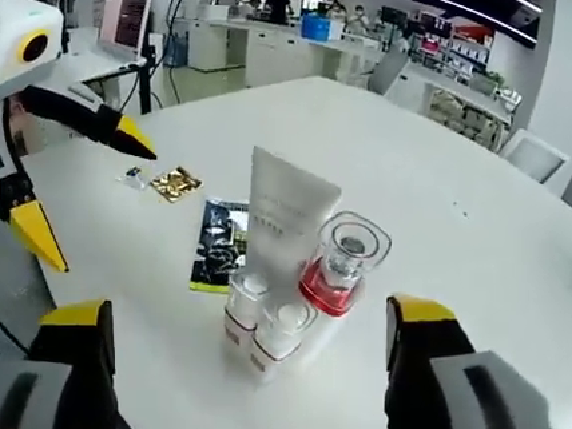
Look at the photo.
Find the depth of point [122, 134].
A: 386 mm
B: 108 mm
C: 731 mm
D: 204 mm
D: 204 mm
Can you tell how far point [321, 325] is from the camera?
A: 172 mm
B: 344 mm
A: 172 mm
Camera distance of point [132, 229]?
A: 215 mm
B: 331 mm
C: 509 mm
B: 331 mm
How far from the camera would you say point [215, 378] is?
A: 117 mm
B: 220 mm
B: 220 mm
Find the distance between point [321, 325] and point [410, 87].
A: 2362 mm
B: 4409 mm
A: 2362 mm
